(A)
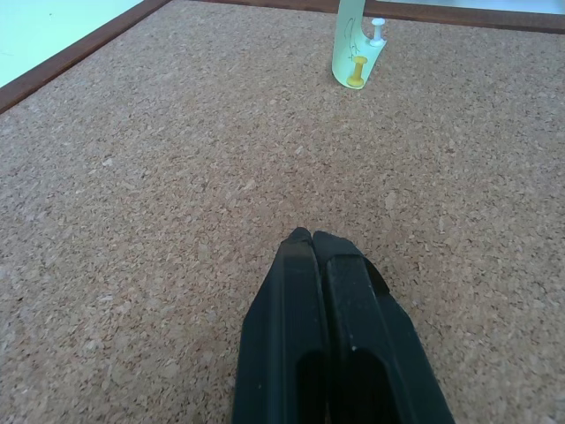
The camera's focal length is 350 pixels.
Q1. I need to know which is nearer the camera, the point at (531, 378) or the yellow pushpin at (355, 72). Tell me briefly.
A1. Going with the point at (531, 378).

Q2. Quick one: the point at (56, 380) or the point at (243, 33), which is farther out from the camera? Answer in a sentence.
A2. The point at (243, 33) lies farther out.

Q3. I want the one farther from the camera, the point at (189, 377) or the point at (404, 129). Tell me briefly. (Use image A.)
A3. Farther: the point at (404, 129)

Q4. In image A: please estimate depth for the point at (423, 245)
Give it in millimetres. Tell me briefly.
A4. Maybe 106 millimeters.

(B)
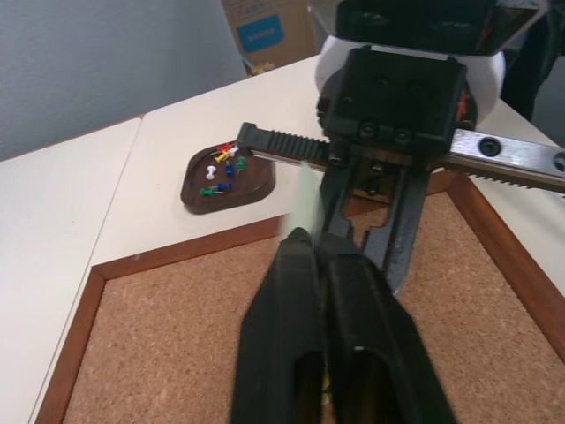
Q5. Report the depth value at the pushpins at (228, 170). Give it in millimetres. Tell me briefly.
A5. Approximately 329 millimeters.

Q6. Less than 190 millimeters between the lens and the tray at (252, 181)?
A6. no

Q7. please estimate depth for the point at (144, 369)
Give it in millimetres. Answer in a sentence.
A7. The camera is 209 millimeters from the point at (144, 369).

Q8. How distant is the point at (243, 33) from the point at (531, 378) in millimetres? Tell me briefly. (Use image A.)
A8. Looks like 214 millimeters.

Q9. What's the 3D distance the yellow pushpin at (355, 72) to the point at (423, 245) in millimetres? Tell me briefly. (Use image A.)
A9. Estimated: 96 millimeters.

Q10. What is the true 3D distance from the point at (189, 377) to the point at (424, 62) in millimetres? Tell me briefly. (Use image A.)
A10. About 175 millimeters.

